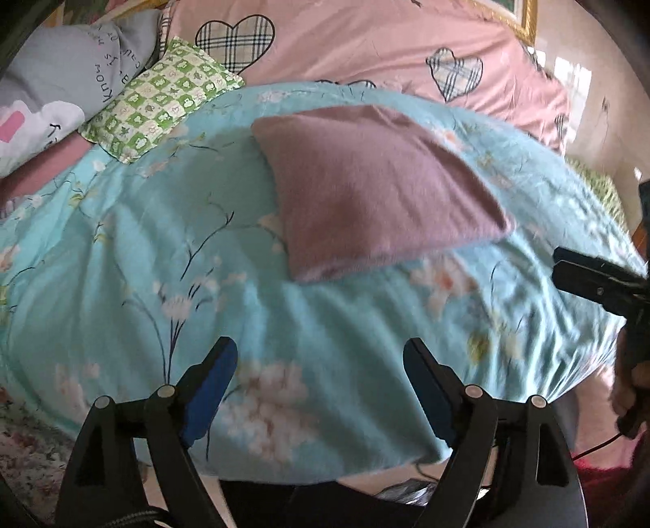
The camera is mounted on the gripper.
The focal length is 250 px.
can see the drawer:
0
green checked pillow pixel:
(162, 97)
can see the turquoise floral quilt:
1
